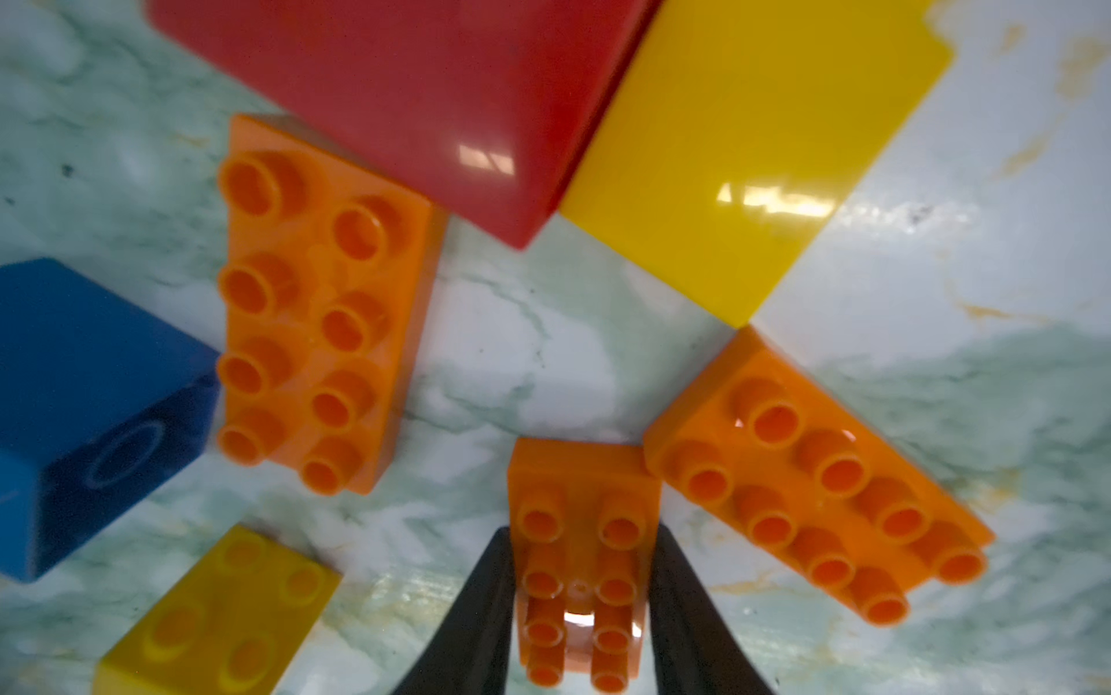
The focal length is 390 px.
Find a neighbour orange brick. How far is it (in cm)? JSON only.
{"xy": [812, 482], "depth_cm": 7.2}
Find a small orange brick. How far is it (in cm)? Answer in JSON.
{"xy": [580, 572], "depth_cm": 8.5}
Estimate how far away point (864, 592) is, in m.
0.078
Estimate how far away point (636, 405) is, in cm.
8.1
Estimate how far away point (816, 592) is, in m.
0.098
